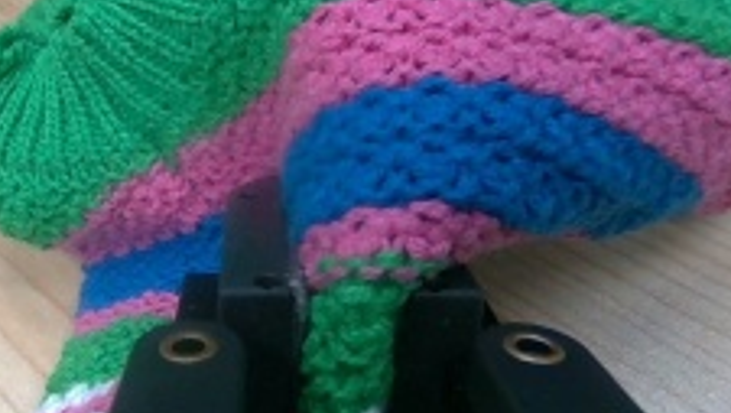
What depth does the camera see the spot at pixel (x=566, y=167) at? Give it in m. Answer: 0.078 m.
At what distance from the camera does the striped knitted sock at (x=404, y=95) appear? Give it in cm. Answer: 7.5 cm.
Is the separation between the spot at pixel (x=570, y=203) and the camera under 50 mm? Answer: No.
